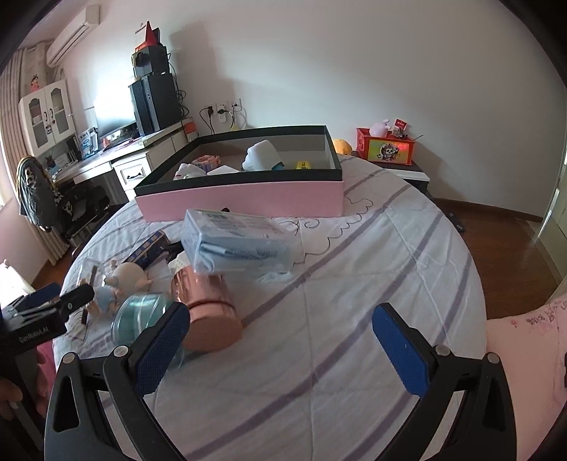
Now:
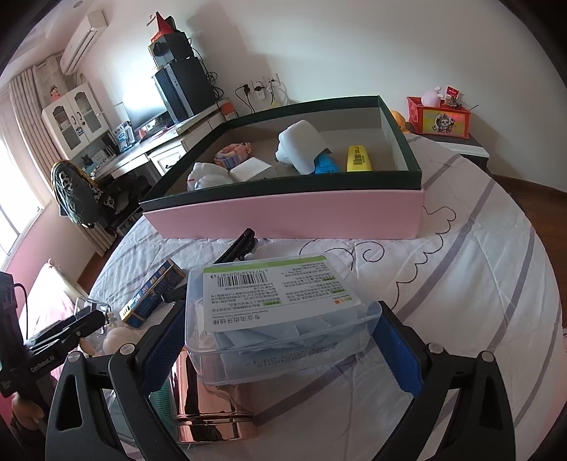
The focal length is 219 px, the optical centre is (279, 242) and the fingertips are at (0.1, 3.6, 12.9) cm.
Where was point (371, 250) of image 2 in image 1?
[310, 222]
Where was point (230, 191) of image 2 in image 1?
[211, 180]
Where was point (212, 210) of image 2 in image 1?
[194, 195]
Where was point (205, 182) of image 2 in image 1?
[190, 176]
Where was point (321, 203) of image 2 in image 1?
[276, 189]
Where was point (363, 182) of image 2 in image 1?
[301, 176]
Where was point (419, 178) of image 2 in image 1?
[340, 174]
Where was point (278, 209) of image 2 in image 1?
[247, 194]
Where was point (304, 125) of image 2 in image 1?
[266, 144]
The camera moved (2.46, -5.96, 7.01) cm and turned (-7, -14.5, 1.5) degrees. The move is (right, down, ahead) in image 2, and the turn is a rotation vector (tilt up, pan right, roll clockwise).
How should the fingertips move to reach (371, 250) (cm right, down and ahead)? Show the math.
Same point in image 1: (310, 222)
Lens distortion: small
Without the rotation = (310, 222) rotated by (7, 14.5, -1.5) degrees = (370, 190)
Parallax in y = 190 − 250 = -60 px
Pixels from centre = 190 − 242 = -52 px
Depth = (focal length × move down − pixels from centre × move ahead) / parallax = (219 × (-5.96) − (-52) × 7.01) / (-60) = (-1305.24 − (-364.52)) / (-60) = -940.72 / (-60) = 15.7 cm
Right of the camera ≈ 7.1 cm
Down from the camera ≈ 0.6 cm
From the fingertips = (right, down, depth) − fingertips = (7.1, 0.6, 15.7) − (0.1, 3.6, 12.9) = (7.0, -3.0, 2.8) cm
Would closing now pinch that exact spot? no
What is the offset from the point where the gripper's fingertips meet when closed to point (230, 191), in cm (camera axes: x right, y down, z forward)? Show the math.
Same point in image 1: (211, 180)
Lens distortion: too large to triangulate
Estimated depth ≈ 16.8 cm
Right of the camera ≈ -3.9 cm
Down from the camera ≈ -4.1 cm
From the fingertips = (right, down, depth) − fingertips = (-3.9, -4.1, 16.8) − (0.1, 3.6, 12.9) = (-4.0, -7.7, 3.9) cm
Would closing now pinch that exact spot? no
